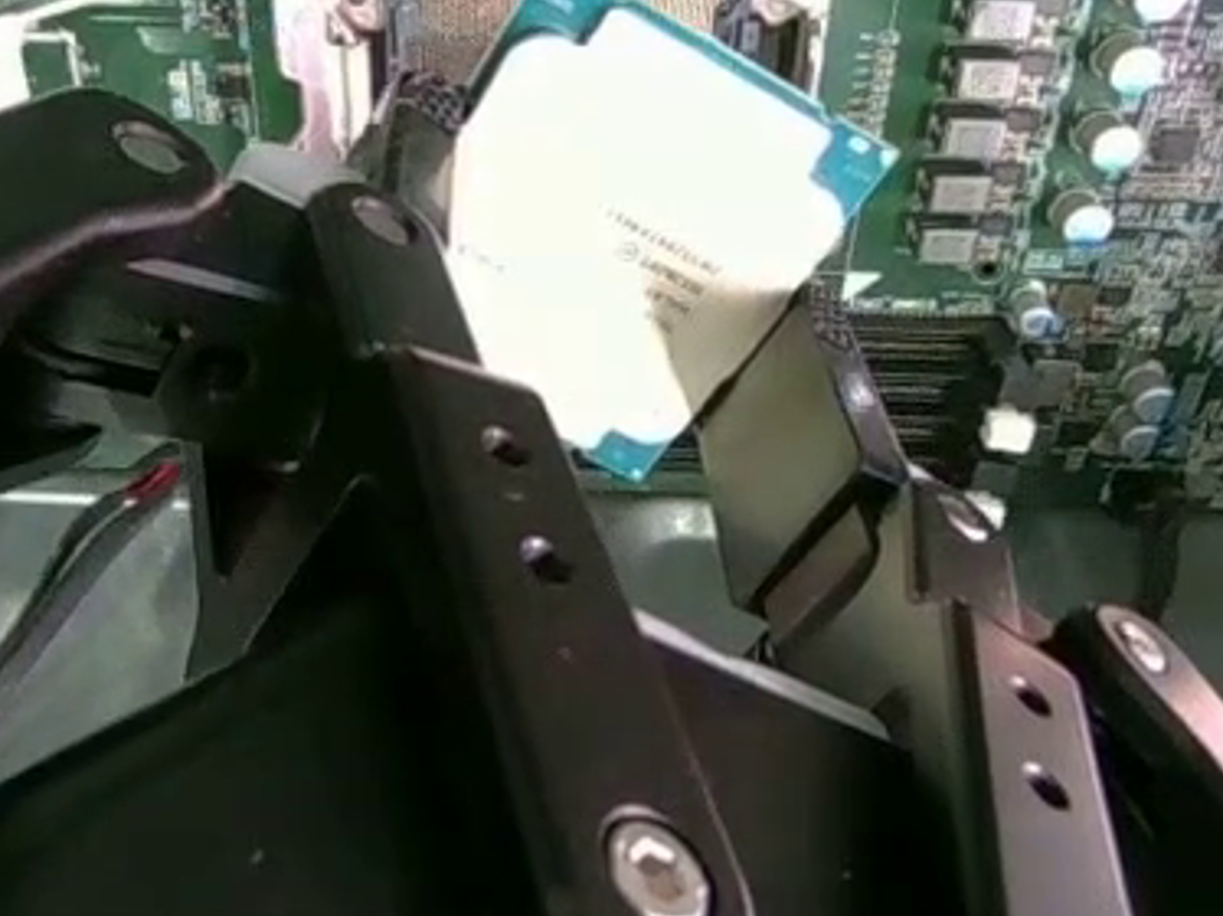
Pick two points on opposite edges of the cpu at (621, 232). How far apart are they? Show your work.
Real size ≈ 4.4 cm
Opposite edges: (459, 135), (773, 323)
Size in pixels = √((773 − 459)² + (323 − 135)²) = 366 px
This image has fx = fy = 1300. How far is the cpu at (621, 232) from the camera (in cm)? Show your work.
Distance from the camera = focal length × real size / size in pixels = 1300 × 4.4 / 366 = 15.6 cm
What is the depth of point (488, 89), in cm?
14.1
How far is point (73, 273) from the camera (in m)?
0.097
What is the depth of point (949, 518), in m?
0.124
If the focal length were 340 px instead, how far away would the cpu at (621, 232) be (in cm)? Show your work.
Distance from the camera = focal length × real size / size in pixels = 340 × 4.4 / 366 = 4.1 cm
